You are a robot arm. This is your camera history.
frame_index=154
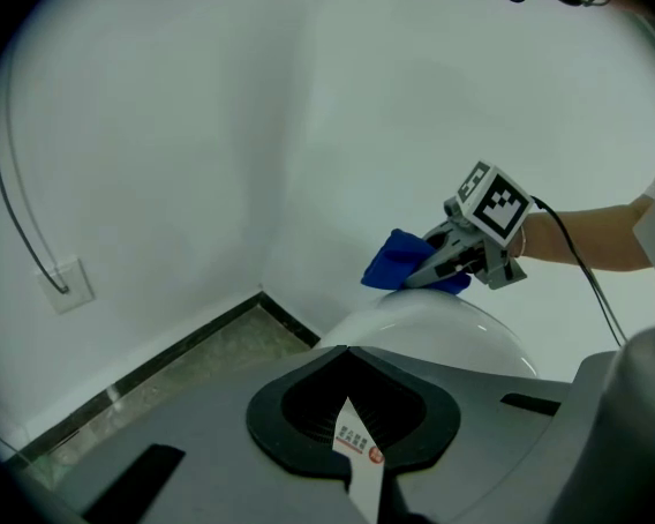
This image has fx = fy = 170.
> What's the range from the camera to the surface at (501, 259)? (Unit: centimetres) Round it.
16 cm.
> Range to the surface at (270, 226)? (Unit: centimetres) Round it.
61 cm.
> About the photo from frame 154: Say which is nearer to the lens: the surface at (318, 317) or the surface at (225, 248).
The surface at (225, 248).
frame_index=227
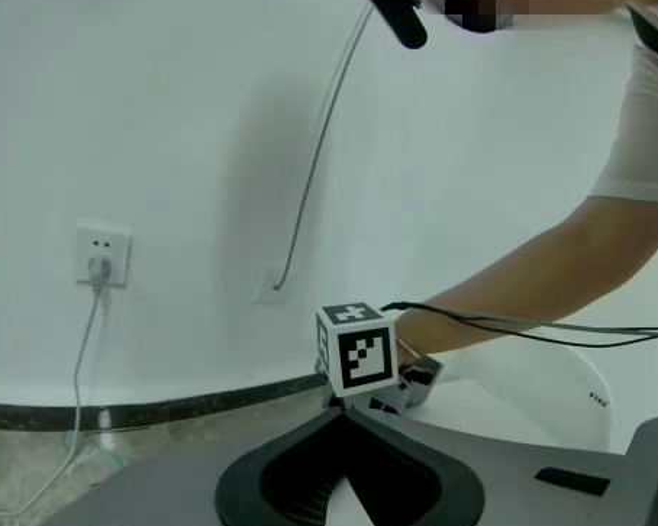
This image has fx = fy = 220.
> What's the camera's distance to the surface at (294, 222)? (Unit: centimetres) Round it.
47 cm.
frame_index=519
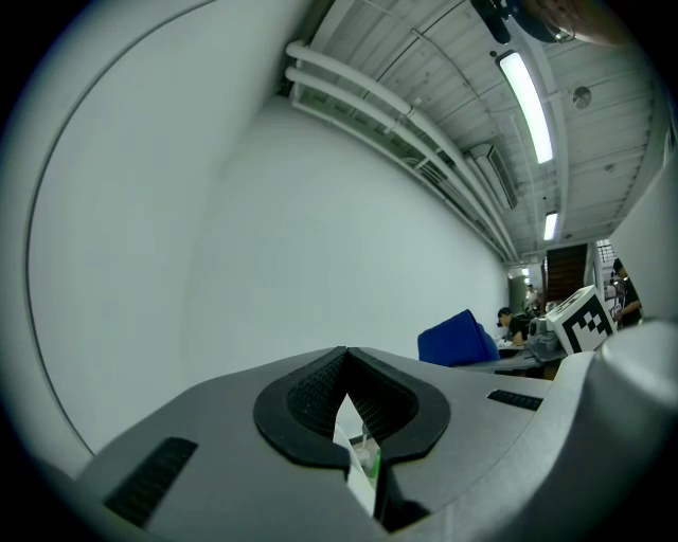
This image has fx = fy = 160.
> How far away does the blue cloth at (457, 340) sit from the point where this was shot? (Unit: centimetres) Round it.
15 cm.
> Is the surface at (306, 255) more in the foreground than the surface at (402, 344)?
Yes.
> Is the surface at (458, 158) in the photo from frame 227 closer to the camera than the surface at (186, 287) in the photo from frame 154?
No.
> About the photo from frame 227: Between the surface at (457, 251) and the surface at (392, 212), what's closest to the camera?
The surface at (392, 212).
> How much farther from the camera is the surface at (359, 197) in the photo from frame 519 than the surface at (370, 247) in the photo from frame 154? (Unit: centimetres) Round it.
65 cm.
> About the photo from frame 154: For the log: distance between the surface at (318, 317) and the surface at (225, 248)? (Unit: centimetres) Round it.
43 cm.
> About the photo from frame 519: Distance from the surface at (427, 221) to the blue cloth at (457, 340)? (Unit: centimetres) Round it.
180 cm.
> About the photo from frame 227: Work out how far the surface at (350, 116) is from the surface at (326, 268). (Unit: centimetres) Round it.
36 cm.
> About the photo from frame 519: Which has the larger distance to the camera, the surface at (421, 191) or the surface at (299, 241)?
The surface at (421, 191).
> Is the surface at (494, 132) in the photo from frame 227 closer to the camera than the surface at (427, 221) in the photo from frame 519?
Yes.
